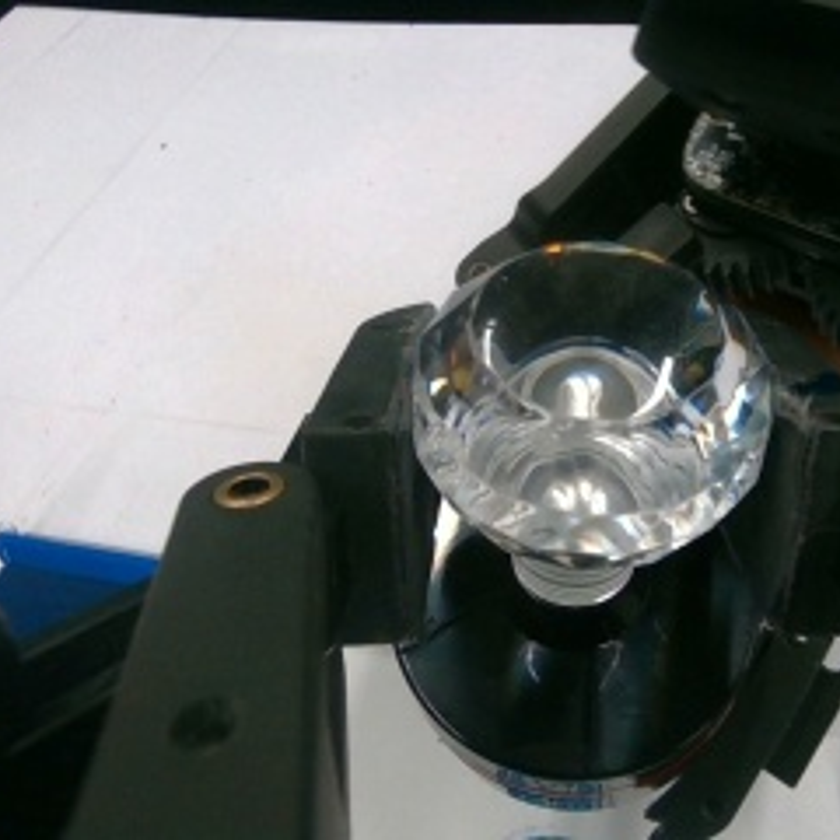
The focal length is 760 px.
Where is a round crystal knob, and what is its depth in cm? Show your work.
Location: (572, 484)
Edges: (448, 502), (728, 309)
Apparent span = √((728 - 448)² + (502 - 309)²) = 340 px
True span ≈ 3.8 cm
Distance = focal length · true span / apparent span = 760 · 3.8 / 340 = 8.5 cm
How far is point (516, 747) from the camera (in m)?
0.098
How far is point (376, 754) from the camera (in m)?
0.186
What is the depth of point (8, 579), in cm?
20.5
